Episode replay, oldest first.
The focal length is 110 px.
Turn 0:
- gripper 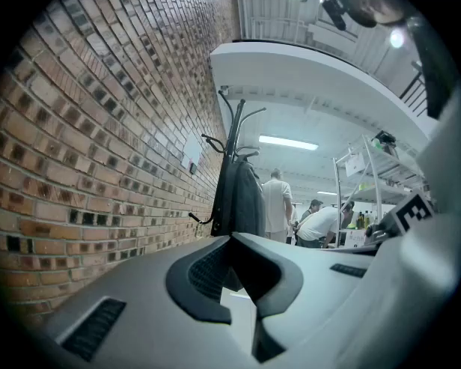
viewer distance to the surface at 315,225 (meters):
1.45
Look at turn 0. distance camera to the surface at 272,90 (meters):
1.40
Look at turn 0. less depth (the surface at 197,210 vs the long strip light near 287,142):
surface at 197,210
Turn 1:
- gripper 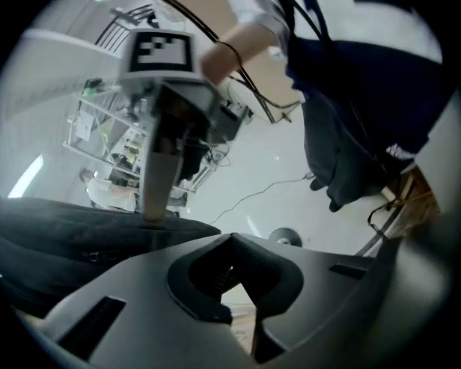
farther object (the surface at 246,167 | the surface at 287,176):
surface at 246,167
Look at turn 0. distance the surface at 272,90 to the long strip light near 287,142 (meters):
0.95
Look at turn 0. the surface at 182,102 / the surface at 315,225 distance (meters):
2.19
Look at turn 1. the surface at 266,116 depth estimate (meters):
1.23
